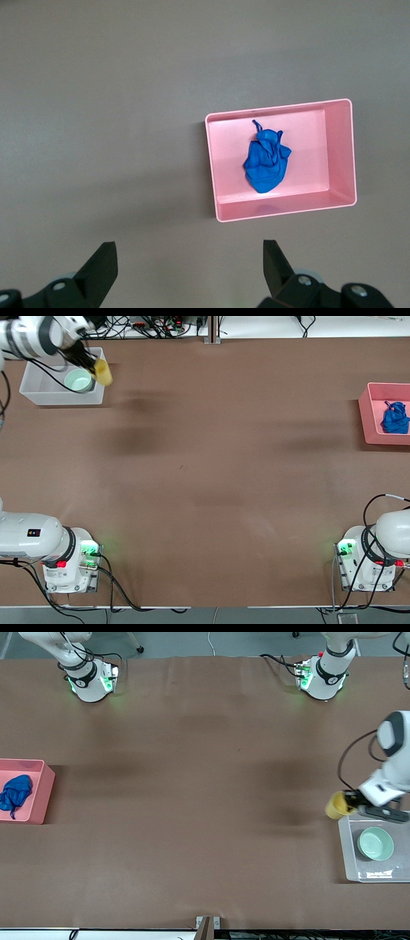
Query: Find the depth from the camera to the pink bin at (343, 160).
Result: I'd say 601 mm.
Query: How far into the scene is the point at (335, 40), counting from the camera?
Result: Looks like 619 mm.
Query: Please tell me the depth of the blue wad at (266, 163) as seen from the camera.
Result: Looks like 615 mm.
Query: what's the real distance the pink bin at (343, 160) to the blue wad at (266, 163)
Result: Around 186 mm.
